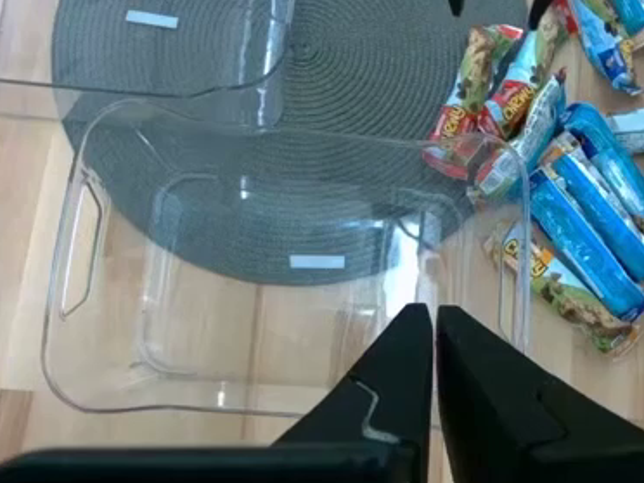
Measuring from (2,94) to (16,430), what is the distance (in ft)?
0.788

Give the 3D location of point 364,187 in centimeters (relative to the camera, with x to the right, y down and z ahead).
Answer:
(3.3, -4.1, 42.6)

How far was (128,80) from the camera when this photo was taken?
44.2 centimetres

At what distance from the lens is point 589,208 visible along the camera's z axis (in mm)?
400

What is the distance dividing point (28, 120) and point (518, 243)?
14.70 inches

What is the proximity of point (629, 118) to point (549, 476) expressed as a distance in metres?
0.440

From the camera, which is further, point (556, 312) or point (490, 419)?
point (556, 312)

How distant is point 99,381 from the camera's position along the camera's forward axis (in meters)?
0.392

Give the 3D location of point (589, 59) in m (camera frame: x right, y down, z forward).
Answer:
(0.208, -0.142, 0.413)

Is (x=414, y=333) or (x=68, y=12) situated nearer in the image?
(x=414, y=333)

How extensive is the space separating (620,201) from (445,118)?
14.7 centimetres

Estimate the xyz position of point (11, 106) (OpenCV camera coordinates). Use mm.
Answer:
(-227, -100, 436)

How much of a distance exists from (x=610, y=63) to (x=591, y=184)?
100 millimetres

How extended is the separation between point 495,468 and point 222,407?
0.345 metres

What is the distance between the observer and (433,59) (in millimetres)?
452

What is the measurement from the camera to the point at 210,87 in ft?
1.450

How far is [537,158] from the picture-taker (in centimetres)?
41.2

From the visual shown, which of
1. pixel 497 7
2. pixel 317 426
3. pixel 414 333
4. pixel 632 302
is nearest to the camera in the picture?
pixel 317 426

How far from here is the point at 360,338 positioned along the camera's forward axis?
1.315 feet

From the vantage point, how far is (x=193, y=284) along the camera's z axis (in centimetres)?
40.8

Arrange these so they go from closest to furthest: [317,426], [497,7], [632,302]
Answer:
[317,426] < [632,302] < [497,7]

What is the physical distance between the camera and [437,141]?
41.8 cm

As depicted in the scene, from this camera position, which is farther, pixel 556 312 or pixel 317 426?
pixel 556 312
